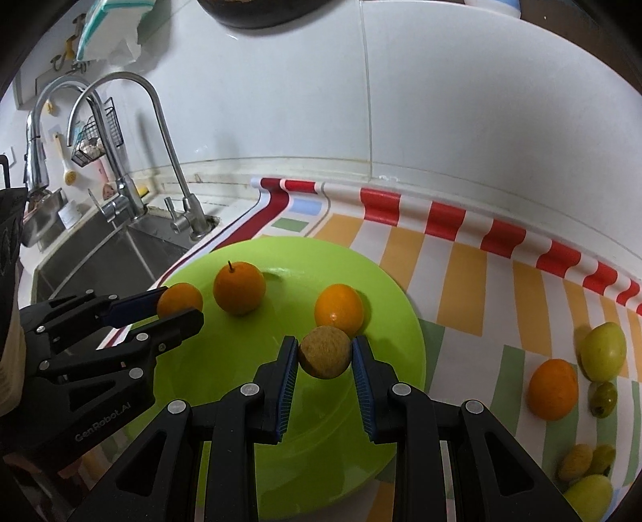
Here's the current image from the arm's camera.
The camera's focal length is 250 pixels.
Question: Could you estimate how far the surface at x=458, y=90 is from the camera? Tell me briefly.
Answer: Roughly 149mm.

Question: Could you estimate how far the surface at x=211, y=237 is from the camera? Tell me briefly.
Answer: Approximately 284mm.

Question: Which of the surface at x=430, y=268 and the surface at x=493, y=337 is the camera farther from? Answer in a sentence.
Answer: The surface at x=430, y=268 is more distant.

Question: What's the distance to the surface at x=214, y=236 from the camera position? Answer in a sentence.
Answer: It's 287mm away.

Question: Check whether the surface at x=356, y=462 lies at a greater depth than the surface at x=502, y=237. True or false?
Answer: False.

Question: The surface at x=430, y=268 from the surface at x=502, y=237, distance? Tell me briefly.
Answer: Close to 88mm.

